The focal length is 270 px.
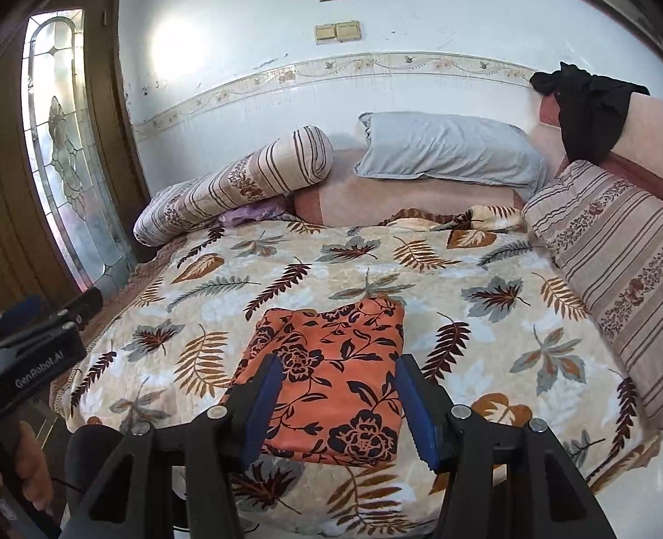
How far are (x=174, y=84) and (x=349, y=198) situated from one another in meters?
1.044

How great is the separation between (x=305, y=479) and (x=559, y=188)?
0.934 m

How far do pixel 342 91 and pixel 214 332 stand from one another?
94.2 cm

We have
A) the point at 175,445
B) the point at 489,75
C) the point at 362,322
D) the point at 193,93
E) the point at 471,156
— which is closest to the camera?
the point at 175,445

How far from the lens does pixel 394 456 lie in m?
0.243

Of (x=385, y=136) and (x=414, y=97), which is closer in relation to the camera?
(x=385, y=136)

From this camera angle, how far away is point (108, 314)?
58.0 cm

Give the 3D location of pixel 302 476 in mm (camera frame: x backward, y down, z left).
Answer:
(-265, 254, 38)

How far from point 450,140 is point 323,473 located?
2.635 feet

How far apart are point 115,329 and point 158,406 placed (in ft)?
1.059

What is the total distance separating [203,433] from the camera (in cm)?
6.7

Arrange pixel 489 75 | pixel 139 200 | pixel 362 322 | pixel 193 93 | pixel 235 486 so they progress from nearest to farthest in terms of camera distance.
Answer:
pixel 235 486 < pixel 362 322 < pixel 489 75 < pixel 193 93 < pixel 139 200

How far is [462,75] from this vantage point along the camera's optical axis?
2.507 ft

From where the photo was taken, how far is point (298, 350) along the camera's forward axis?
0.378 meters

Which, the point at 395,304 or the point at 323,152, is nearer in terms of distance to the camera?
the point at 395,304

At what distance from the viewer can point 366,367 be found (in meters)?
0.329

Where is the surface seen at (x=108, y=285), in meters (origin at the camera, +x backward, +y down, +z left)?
(-0.926, 0.053, 1.005)

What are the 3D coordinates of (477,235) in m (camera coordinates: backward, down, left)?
(-0.687, -0.100, -0.410)

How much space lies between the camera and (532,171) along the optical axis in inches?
24.11

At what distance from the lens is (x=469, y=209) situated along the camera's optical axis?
704 mm

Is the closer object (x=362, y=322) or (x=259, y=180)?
(x=362, y=322)

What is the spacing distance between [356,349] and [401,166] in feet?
1.777

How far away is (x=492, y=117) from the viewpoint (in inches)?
32.40
